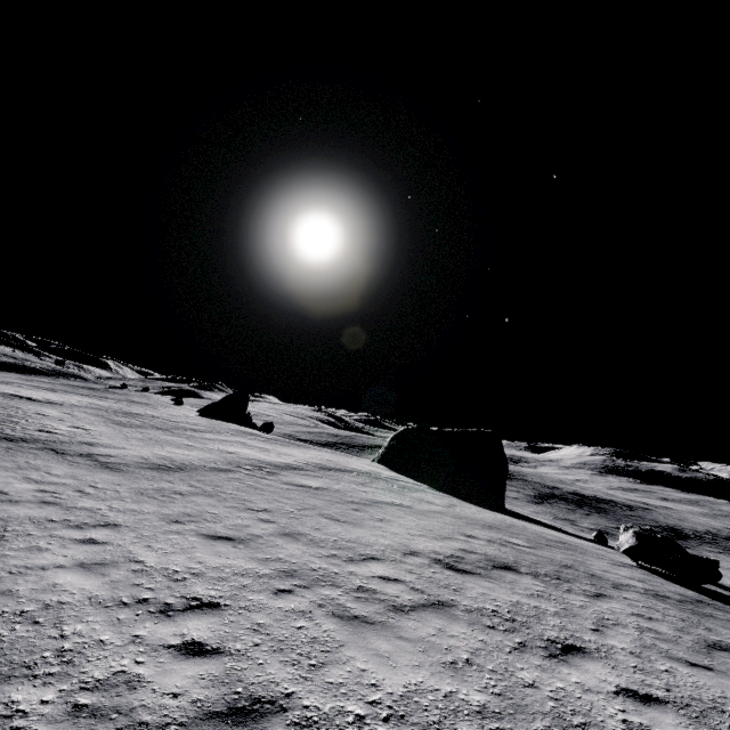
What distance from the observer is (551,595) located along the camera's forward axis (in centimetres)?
827

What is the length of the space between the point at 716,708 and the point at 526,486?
77.8 meters

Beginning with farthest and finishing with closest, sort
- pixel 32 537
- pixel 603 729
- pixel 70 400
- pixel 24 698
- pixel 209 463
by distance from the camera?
pixel 70 400 > pixel 209 463 > pixel 32 537 > pixel 603 729 > pixel 24 698

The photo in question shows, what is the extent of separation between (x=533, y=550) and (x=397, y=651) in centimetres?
918

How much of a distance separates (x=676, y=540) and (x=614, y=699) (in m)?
71.6

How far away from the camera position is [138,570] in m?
6.15

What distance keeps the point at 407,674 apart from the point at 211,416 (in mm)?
66272

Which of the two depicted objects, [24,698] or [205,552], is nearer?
[24,698]

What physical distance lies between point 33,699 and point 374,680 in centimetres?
339

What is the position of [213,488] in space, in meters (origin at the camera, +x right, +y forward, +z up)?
(-5.30, 12.79, -4.34)

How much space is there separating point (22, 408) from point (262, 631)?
1206 inches

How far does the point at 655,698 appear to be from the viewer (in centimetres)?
496

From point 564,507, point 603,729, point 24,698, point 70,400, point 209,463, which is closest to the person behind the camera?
point 24,698

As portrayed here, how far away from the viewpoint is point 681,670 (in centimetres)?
591

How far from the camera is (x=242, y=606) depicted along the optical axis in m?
5.56

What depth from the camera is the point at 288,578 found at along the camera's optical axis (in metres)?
6.78

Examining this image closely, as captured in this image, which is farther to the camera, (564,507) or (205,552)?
(564,507)

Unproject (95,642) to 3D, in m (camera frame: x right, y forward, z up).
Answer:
(-3.13, 4.24, -3.23)

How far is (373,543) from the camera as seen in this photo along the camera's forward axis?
9734 mm

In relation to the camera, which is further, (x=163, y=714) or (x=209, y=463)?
(x=209, y=463)

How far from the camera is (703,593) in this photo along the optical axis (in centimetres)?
1155

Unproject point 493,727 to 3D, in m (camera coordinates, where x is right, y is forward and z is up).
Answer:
(1.38, 3.93, -3.90)

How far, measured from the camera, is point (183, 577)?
616cm
